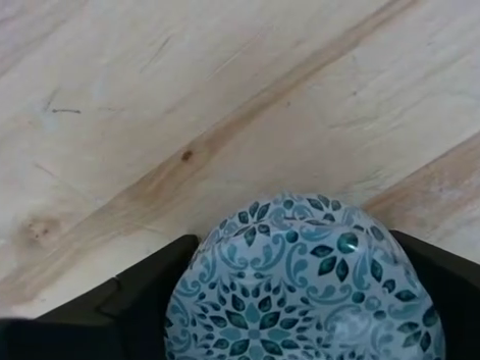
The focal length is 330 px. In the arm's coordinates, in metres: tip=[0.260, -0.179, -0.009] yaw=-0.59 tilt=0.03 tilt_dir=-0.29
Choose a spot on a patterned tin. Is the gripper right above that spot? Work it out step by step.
Patterned tin: pixel (300, 297)
Spot straight below the gripper: (287, 244)
Offset right in the picture ≈ -0.001 m
Offset up in the picture ≈ 0.007 m, after correcting for the viewing angle (in raw pixels, the point is below the landing spot)
Picture right, in the arm's axes = (cos(yaw), sin(yaw)) = (cos(-0.59), sin(-0.59)) = (0.831, -0.556)
Picture up, in the arm's axes = (-sin(yaw), cos(yaw)) = (0.556, 0.831)
Move = offset right * picture right + offset up * picture up = -0.001 * (0.831, -0.556) + 0.007 * (0.556, 0.831) = (0.003, 0.006) m
Target = tip + move = (0.260, -0.179) + (0.003, 0.006) = (0.263, -0.173) m
Distance to move = sqrt(0.003^2 + 0.006^2) = 0.007 m
Lined up (within 0.02 m)? 0.007 < 0.02, so yes
